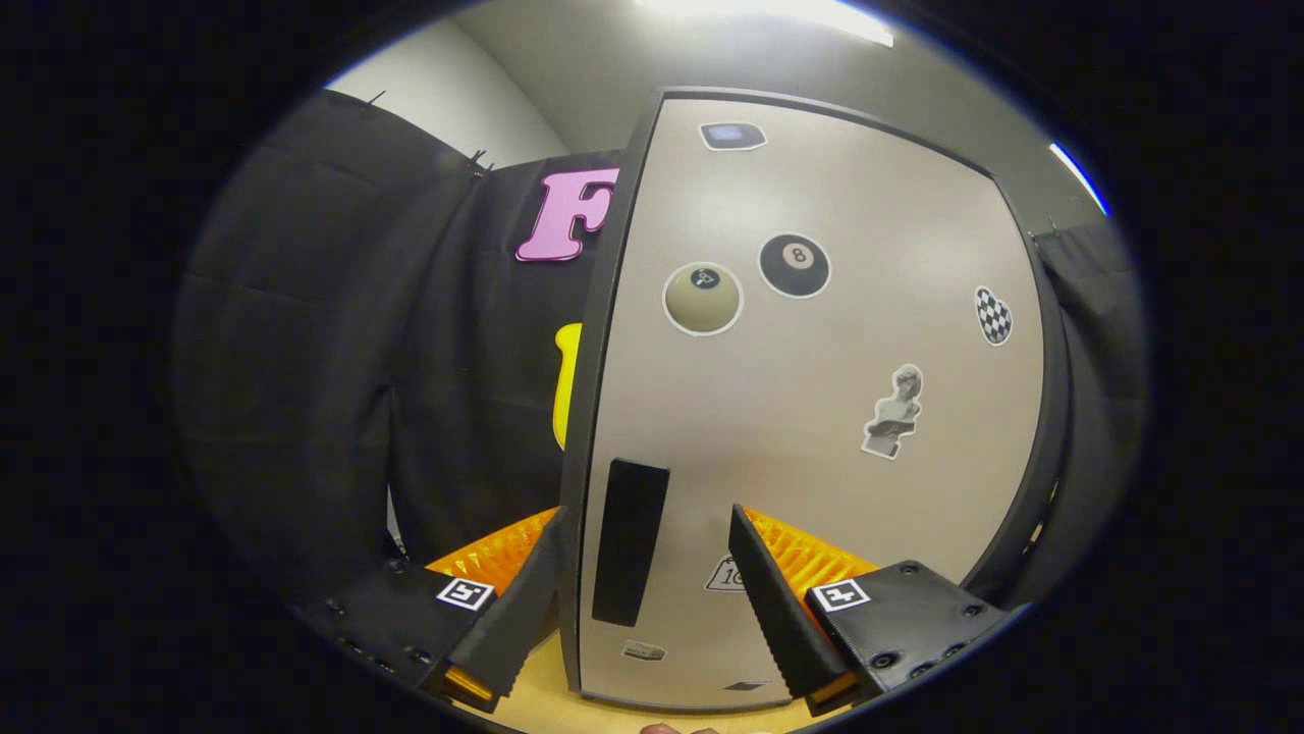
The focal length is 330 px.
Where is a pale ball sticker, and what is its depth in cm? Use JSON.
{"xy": [703, 298], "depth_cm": 18.0}
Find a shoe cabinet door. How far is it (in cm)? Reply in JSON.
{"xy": [815, 408], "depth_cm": 16.7}
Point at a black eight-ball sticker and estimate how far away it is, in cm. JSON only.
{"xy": [795, 265], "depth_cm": 17.2}
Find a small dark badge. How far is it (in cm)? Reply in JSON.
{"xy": [731, 135], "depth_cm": 18.4}
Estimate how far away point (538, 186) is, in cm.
73.9
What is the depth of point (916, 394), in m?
0.156
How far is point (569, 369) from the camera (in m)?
0.650
